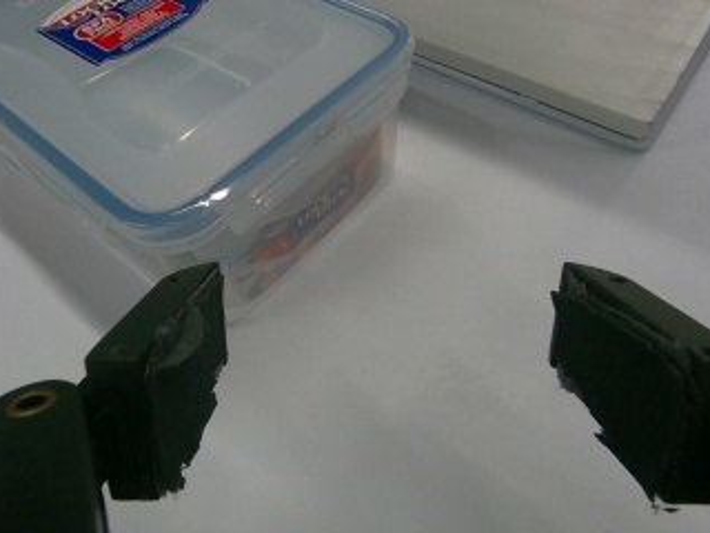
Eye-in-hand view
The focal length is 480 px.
Could you estimate how far the box at pixel [154, 123] is from the camera?
A: 60.9 cm
B: 14.5 cm
C: 29.7 cm
B
how far away is the point at [498, 325] from the camera in this shot
A: 10.3 cm
B: 18.2 cm
B
distance camera the point at [278, 180]
A: 23.8 cm
B: 40.0 cm
C: 14.1 cm
C
distance from camera to the point at [393, 334]?
A: 39.2 cm
B: 18.2 cm
B
Depth estimate for the point at [444, 323], please.
A: 18.4 cm
B: 8.7 cm
A
Ranking the point at [424, 314] and the point at [637, 418] by distance from the camera, which comes out farther?
A: the point at [637, 418]
B: the point at [424, 314]
B
